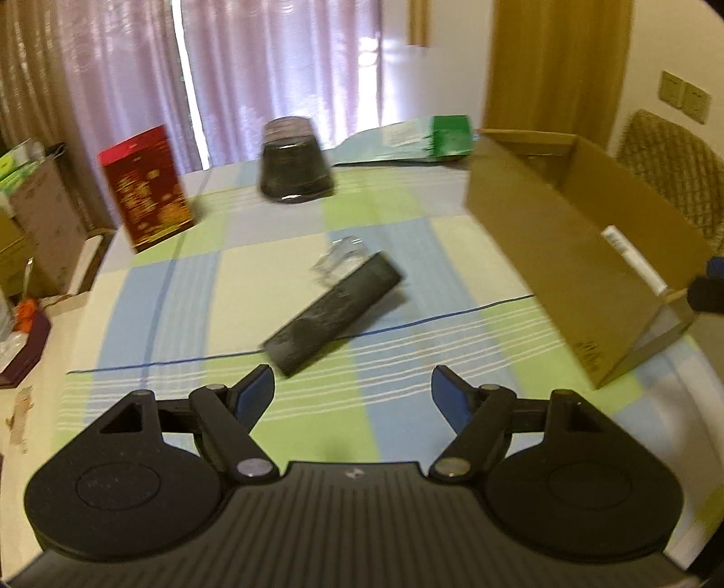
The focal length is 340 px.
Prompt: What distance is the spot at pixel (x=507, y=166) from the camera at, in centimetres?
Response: 35.2

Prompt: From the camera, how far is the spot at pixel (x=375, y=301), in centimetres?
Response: 32.7

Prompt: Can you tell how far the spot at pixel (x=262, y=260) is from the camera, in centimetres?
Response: 41.3

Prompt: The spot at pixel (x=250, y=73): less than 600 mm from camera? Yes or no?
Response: No.

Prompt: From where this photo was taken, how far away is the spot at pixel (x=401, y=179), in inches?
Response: 21.7

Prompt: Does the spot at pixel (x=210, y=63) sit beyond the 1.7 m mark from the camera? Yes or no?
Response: No.

